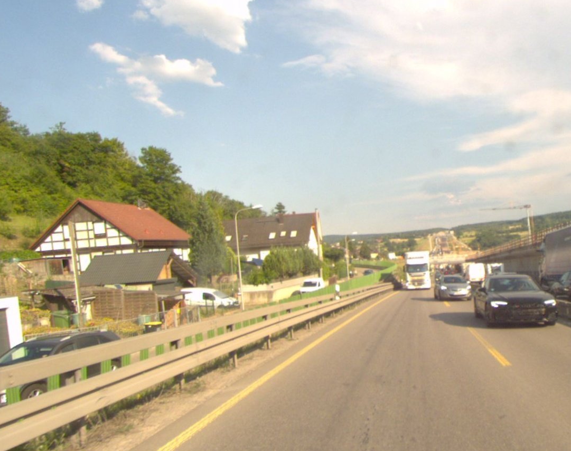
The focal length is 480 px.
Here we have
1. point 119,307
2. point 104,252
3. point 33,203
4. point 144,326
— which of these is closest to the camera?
point 144,326

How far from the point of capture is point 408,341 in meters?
11.0

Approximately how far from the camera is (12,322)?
21.1 meters

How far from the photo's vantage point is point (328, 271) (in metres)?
62.4

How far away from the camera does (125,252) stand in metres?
48.7

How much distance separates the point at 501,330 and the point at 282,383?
730 centimetres

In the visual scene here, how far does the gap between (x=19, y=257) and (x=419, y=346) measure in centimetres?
4192

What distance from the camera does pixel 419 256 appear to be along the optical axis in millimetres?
48279

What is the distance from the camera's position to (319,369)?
331 inches

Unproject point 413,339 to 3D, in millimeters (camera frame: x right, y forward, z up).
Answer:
(3219, 11219, -2794)

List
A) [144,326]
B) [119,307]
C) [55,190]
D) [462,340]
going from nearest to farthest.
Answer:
[462,340] → [144,326] → [119,307] → [55,190]

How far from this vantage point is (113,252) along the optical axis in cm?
4903

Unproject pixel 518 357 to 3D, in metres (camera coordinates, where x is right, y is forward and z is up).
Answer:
(4.42, 8.11, -2.46)

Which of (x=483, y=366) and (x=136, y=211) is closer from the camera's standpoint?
(x=483, y=366)

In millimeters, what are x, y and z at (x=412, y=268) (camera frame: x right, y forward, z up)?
(13841, 49333, -4509)

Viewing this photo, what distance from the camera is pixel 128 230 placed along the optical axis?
4716 cm

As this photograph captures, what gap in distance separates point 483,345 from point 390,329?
3.90 m

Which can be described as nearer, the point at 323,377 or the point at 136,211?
the point at 323,377

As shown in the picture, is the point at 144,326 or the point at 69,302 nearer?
the point at 144,326

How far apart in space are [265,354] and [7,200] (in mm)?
60250

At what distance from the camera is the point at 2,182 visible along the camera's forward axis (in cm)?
7139

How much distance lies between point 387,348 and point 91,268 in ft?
113

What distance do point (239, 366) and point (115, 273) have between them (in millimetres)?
33141
